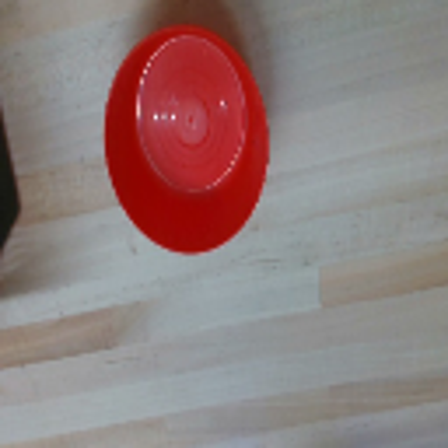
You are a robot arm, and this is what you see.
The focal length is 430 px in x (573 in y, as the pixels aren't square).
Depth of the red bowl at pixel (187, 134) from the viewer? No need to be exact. 34 cm
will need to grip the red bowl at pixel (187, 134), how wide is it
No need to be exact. 12 cm
